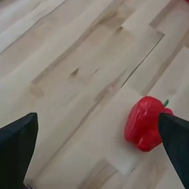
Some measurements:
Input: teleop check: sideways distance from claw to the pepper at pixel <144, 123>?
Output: Looks like 76 mm to the right.
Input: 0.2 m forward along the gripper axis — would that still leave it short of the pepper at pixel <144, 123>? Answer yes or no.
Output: no
